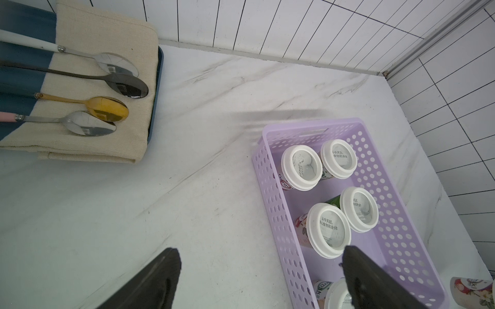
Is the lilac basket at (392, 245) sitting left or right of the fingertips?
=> right
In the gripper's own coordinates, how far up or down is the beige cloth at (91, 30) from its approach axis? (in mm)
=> up by 129
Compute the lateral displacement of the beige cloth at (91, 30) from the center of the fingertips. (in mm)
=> left by 262
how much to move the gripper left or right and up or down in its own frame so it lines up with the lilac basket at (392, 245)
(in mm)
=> right by 277, down by 222
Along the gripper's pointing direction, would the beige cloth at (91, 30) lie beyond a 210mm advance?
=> Yes.
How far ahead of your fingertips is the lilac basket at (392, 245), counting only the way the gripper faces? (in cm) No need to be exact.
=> 17
